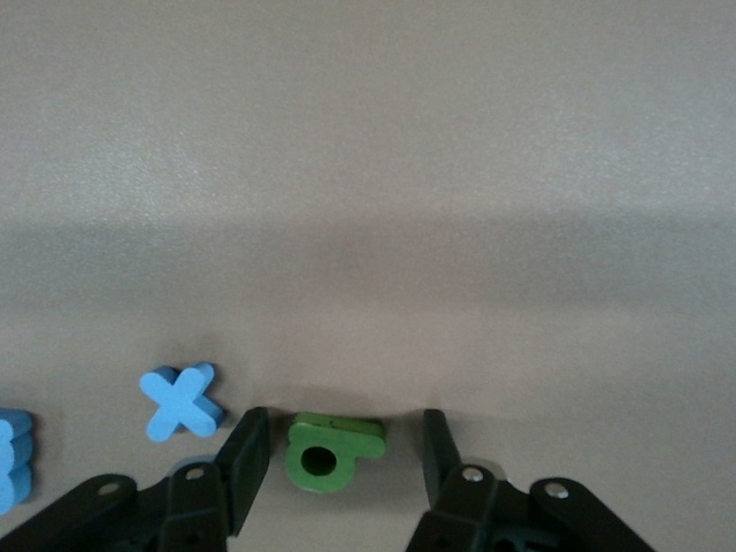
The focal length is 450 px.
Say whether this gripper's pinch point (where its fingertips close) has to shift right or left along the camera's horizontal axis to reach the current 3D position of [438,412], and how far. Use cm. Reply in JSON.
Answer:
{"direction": "right", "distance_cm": 3.3}

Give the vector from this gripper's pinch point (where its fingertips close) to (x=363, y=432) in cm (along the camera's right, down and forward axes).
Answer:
(0.8, -1.3, -1.9)

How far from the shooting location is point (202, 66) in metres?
0.138

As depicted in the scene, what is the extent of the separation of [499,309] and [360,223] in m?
0.053

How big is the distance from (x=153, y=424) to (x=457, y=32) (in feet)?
0.518

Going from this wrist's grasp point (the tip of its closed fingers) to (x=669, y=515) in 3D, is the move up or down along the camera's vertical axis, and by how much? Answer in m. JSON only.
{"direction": "down", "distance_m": 0.019}

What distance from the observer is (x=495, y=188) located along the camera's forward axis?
0.139 metres

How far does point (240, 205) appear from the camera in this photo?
0.143m

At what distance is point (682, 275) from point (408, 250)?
0.287 feet

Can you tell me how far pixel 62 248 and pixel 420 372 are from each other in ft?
0.414

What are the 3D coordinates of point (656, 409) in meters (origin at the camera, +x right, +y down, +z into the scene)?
(0.095, 0.043, 0.147)

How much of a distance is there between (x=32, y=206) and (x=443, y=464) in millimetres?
154

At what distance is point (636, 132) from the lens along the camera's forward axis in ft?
0.445

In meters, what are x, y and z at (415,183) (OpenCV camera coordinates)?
(0.014, -0.031, 0.140)

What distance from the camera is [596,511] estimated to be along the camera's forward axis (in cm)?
9.9

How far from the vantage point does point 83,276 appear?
14.9 cm

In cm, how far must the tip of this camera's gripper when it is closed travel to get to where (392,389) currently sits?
3.4

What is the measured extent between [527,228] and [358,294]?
5.8cm

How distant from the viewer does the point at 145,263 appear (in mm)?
147

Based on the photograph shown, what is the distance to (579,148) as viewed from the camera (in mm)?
137

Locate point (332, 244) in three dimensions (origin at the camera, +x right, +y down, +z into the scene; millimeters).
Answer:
(-12, -12, 144)

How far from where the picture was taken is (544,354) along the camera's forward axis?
0.146 meters
